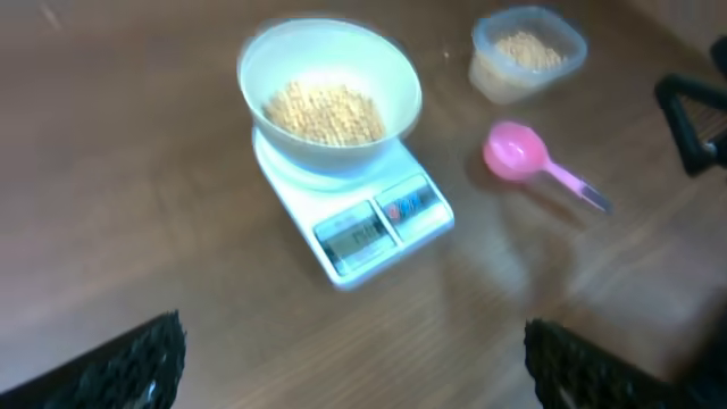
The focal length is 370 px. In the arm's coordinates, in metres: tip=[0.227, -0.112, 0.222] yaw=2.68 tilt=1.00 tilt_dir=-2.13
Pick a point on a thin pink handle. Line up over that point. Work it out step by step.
Thin pink handle: at (566, 177)
Spot straight below the gripper: (318, 396)
Gap right in the image ≈ 0.269 m
Gap up in the image ≈ 0.228 m
Image right, in the arm's axes = (cos(yaw), sin(yaw)) = (cos(2.68), sin(2.68)) = (-0.895, 0.445)
Image up, in the arm's axes = (-sin(yaw), cos(yaw)) = (-0.445, -0.895)
Move = gap right × image right + gap up × image up = 0.269 × (-0.895, 0.445) + 0.228 × (-0.445, -0.895) = (-0.342, -0.084) m
New position = tip + move = (0.227, -0.112) + (-0.342, -0.084) = (-0.115, -0.196) m
Distance to move = √((-0.342)² + (-0.084)²) = 0.352 m
Lined up to begin with (within 0.02 m)? 0.352 ≥ 0.02, so no
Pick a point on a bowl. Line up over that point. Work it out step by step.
Bowl: at (316, 51)
Spot straight below the gripper: (318, 396)
Gap right in the image ≈ -0.028 m
Gap up in the image ≈ 0.319 m
Image right, in the arm's axes = (cos(yaw), sin(yaw)) = (cos(2.68), sin(2.68)) = (-0.895, 0.445)
Image up, in the arm's axes = (-sin(yaw), cos(yaw)) = (-0.445, -0.895)
Move = gap right × image right + gap up × image up = -0.028 × (-0.895, 0.445) + 0.319 × (-0.445, -0.895) = (-0.117, -0.298) m
New position = tip + move = (0.227, -0.112) + (-0.117, -0.298) = (0.110, -0.410) m
Distance to move = √((-0.117)² + (-0.298)²) = 0.320 m
Lined up to begin with (within 0.02 m)? 0.320 ≥ 0.02, so no
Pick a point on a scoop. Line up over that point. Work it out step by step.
Scoop: at (516, 155)
Spot straight below the gripper: (318, 396)
Gap right in the image ≈ 0.226 m
Gap up in the image ≈ 0.270 m
Image right, in the arm's axes = (cos(yaw), sin(yaw)) = (cos(2.68), sin(2.68)) = (-0.895, 0.445)
Image up, in the arm's axes = (-sin(yaw), cos(yaw)) = (-0.445, -0.895)
Move = gap right × image right + gap up × image up = 0.226 × (-0.895, 0.445) + 0.270 × (-0.445, -0.895) = (-0.322, -0.141) m
New position = tip + move = (0.227, -0.112) + (-0.322, -0.141) = (-0.095, -0.253) m
Distance to move = √((-0.322)² + (-0.141)²) = 0.352 m
Lined up to begin with (within 0.02 m)? 0.352 ≥ 0.02, so no
